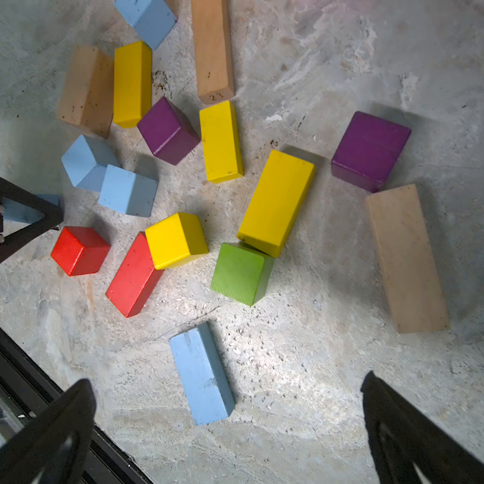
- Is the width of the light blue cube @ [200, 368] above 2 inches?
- No
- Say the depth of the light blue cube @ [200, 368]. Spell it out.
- Eight inches
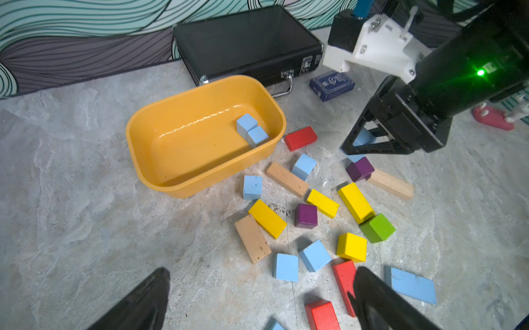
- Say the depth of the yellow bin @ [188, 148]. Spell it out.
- Fourteen inches
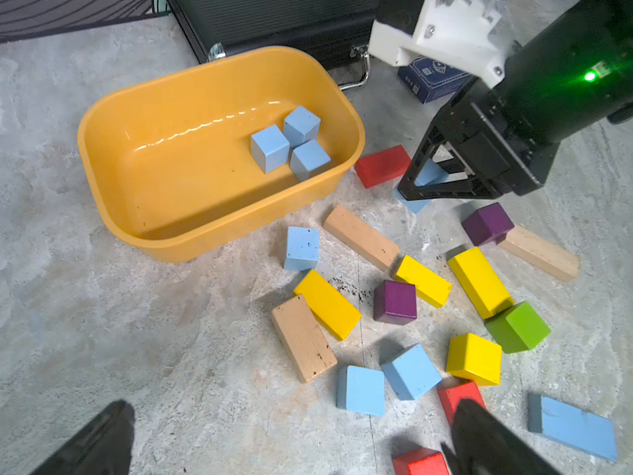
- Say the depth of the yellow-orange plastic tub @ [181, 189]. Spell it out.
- Thirteen inches
